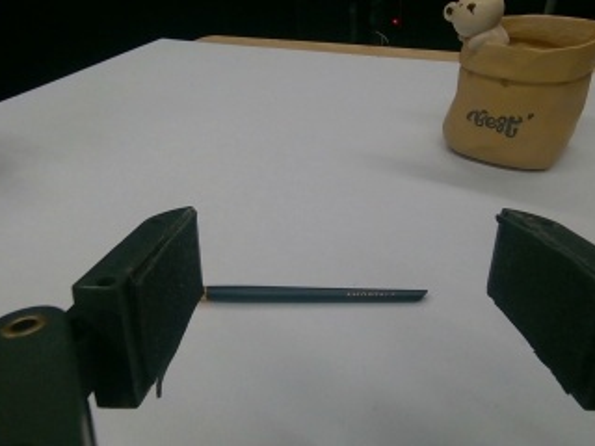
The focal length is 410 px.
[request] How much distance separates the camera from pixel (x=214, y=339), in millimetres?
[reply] 191 millimetres.
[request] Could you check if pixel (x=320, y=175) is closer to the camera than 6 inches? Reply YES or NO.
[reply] NO.
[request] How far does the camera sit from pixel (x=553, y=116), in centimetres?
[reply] 22.7 centimetres.
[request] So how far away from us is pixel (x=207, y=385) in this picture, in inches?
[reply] 6.8 inches.
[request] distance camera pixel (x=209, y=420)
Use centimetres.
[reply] 16.0 centimetres.
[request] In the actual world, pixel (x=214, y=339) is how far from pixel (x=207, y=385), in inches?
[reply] 0.9 inches.
